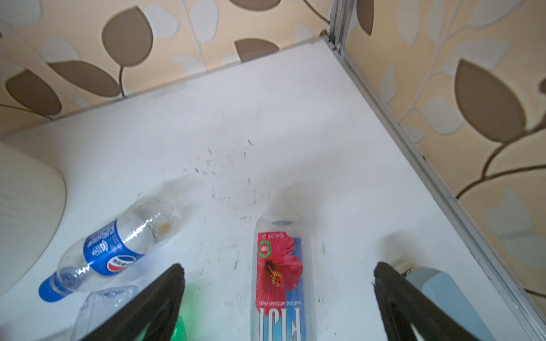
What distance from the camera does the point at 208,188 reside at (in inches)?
11.84

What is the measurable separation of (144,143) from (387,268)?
1.334ft

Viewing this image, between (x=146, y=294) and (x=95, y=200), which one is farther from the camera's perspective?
(x=95, y=200)

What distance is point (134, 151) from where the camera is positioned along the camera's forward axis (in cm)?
34.4

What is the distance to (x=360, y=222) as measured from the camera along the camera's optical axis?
0.261 m

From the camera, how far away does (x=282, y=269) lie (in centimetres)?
18.6

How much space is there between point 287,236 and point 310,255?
0.236 feet

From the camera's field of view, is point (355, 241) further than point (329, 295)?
Yes

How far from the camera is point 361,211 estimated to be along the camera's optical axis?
267mm

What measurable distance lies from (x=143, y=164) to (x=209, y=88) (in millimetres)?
187

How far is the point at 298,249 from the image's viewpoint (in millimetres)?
198

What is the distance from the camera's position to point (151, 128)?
36.5 centimetres

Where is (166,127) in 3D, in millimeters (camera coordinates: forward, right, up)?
(363, -216, 68)

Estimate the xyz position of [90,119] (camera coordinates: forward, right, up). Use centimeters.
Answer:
(38.9, -38.8, 8.9)

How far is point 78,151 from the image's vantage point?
0.354 metres

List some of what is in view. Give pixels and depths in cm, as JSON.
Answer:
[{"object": "blue-capped Pepsi bottle", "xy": [118, 248], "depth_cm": 22.0}, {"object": "Fiji bottle", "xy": [277, 266], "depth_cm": 18.8}]

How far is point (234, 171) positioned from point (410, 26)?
35.3cm

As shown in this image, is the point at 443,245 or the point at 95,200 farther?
the point at 95,200
